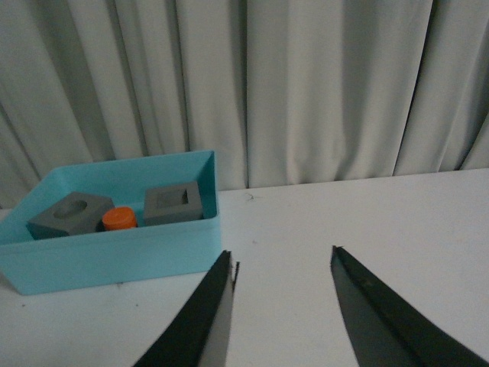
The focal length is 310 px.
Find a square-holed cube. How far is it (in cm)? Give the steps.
Pixel: (170, 204)
Edge pixels: (144, 207), (200, 199)
Span in the image = √((200 − 144)² + (207 − 199)²) = 57 px
True span ≈ 8.8 cm
Distance from the camera = focal length × true span / span in the image = 310 × 8.8 / 57 = 47.9 cm
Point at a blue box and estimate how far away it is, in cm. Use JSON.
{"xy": [153, 251], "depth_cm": 43.3}
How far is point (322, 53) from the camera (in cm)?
52.3
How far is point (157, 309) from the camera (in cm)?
41.5
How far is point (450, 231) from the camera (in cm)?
51.3
